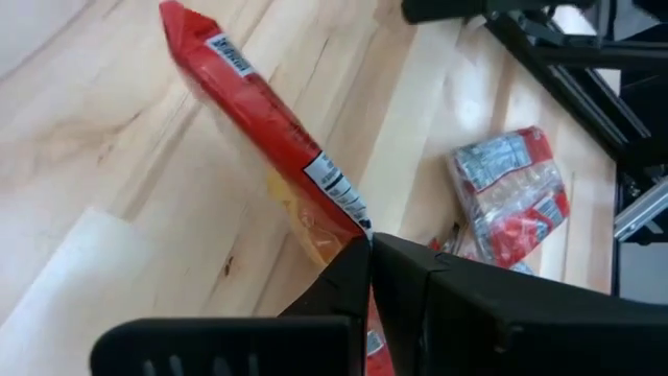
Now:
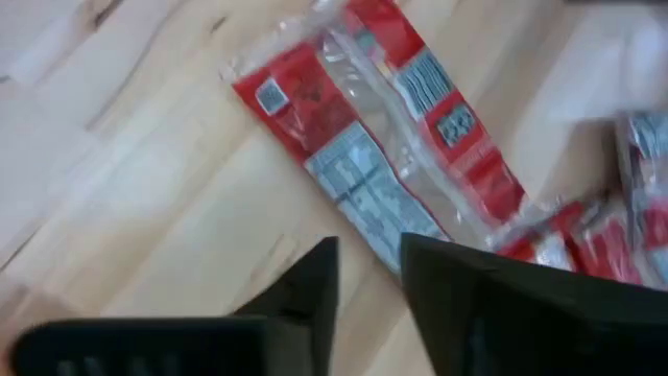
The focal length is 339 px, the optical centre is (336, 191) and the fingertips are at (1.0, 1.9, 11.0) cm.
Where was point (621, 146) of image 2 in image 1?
[457, 182]
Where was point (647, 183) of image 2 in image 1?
[485, 212]
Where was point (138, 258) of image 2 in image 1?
out of view
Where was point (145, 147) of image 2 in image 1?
out of view
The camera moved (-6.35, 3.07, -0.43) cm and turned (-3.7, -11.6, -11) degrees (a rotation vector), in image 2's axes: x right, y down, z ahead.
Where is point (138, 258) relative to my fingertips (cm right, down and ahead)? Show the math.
In image 1: out of view, so can't triangulate
Depth ~ 17.3 cm
Right of the camera = (x - centre x) * depth / focal length = (138 - 336) * 17.3 / 339 = -10.1 cm
Down from the camera = (y - centre y) * depth / focal length = (258 - 191) * 17.3 / 339 = 3.4 cm
From the fingertips = (right, down, depth) - fingertips = (-10.1, 3.4, 17.3) - (1.0, 1.9, 11.0) = (-11.1, 1.5, 6.3) cm
Between the fingers? no
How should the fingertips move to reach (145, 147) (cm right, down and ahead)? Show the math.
In image 1: out of view, so can't triangulate
Depth ~ 18.1 cm
Right of the camera = (x - centre x) * depth / focal length = (145 - 336) * 18.1 / 339 = -10.2 cm
Down from the camera = (y - centre y) * depth / focal length = (147 - 191) * 18.1 / 339 = -2.3 cm
From the fingertips = (right, down, depth) - fingertips = (-10.2, -2.3, 18.1) - (1.0, 1.9, 11.0) = (-11.2, -4.2, 7.1) cm
Between the fingers? no
